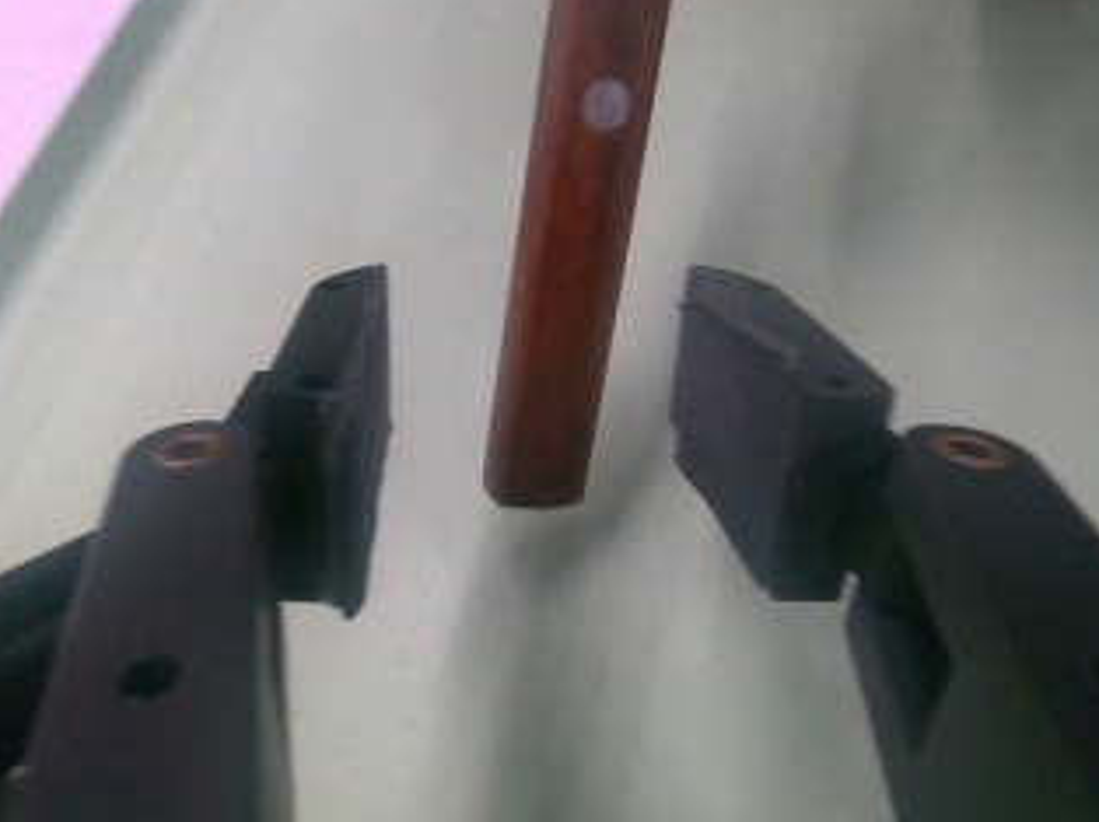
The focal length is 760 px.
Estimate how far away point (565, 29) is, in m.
0.083
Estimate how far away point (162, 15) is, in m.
0.203
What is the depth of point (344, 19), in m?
0.197
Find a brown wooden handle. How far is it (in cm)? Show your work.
Position in the image: (554, 355)
Edges: (520, 233), (624, 250)
Span in the image = sqrt((624 - 520)^2 + (250 - 233)^2) = 105 px
True span ≈ 1.3 cm
Depth = focal length * true span / span in the image = 760 * 1.3 / 105 = 9.4 cm
